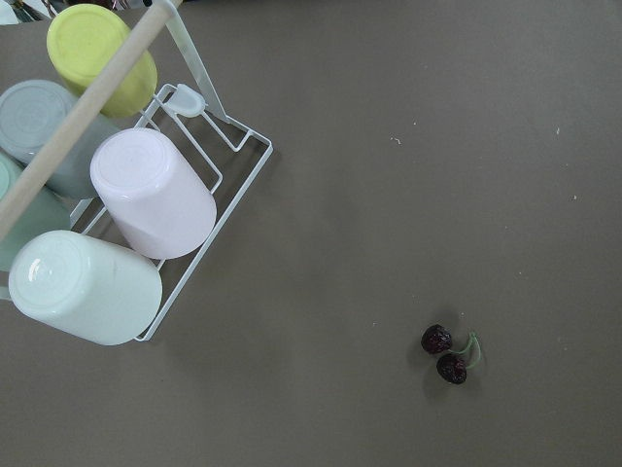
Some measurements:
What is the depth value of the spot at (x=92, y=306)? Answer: about 28 cm
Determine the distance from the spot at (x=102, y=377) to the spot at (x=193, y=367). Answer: about 8 cm
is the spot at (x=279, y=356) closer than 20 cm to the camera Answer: nope
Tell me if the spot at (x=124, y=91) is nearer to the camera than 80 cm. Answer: yep
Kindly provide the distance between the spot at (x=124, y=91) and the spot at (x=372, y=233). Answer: about 25 cm
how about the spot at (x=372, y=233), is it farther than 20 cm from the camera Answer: yep
